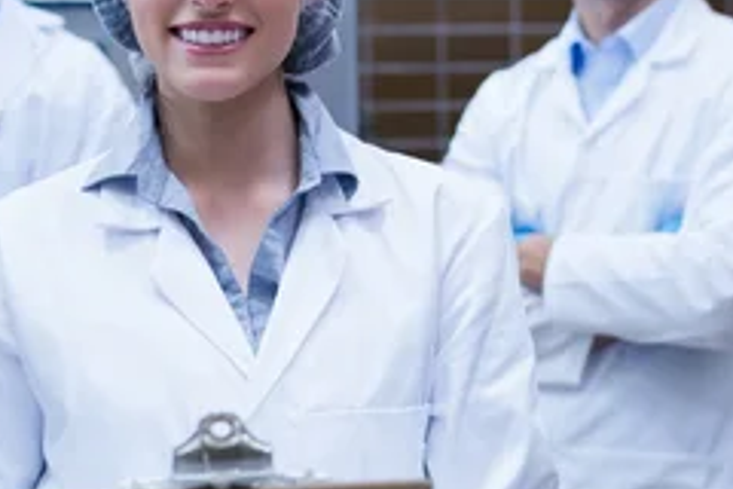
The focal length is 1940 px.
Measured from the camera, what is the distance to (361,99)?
4.15m

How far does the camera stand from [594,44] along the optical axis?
2.51 m

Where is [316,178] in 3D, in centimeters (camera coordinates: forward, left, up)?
(132, 3, 4)

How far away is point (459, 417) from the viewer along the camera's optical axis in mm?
1279

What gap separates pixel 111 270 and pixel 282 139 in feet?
0.55

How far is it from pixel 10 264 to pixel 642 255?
1.05 metres

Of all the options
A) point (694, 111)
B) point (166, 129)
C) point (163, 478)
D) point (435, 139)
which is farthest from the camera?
point (435, 139)

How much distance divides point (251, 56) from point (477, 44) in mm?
2950

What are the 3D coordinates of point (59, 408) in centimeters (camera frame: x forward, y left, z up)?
(125, 20, -10)

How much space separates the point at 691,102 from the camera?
7.57 feet

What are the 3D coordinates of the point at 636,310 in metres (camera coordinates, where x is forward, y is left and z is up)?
(2.17, -0.30, -0.07)

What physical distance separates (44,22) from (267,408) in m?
1.37

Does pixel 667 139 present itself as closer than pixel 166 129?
No

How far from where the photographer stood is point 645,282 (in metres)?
2.16

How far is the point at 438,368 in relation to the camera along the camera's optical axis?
129 centimetres

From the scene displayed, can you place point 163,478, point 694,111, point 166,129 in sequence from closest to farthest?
point 163,478 < point 166,129 < point 694,111

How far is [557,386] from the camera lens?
7.49 ft

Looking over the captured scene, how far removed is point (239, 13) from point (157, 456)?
0.95ft

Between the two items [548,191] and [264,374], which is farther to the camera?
[548,191]

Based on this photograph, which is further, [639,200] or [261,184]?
[639,200]

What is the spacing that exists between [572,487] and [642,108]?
469 millimetres

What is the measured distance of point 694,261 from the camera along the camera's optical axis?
2163 mm

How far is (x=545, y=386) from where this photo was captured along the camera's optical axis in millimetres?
2294
